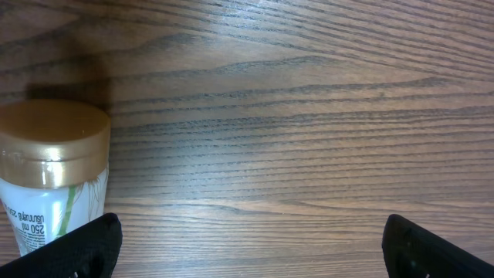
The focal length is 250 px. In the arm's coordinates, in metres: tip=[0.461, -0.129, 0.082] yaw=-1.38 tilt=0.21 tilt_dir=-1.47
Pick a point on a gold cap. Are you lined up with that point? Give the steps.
Gold cap: at (54, 130)
Where the gripper would land: (220, 130)
Error right in the image: about -0.081 m
Error up in the image: about 0.023 m
Image right, in the arm's axes = (cos(yaw), sin(yaw)) = (cos(-1.38), sin(-1.38)) = (0.190, -0.982)
Image up, in the arm's axes = (-sin(yaw), cos(yaw)) = (0.982, 0.190)
Move = error right * image right + error up * image up = -0.081 * (0.190, -0.982) + 0.023 * (0.982, 0.190) = (0.007, 0.084) m
New position = tip + move = (0.461, -0.129) + (0.007, 0.084) = (0.468, -0.045) m
Distance to move = sqrt(0.007^2 + 0.084^2) = 0.084 m
Lined up (within 0.02 m)? 0.084 >= 0.02, so no
